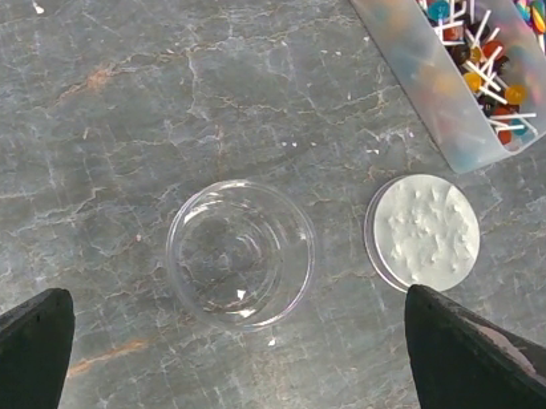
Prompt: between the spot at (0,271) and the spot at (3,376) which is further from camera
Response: spot at (0,271)

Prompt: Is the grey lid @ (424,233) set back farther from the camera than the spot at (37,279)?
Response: Yes.

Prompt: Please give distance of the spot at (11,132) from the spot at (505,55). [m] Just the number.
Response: 0.337

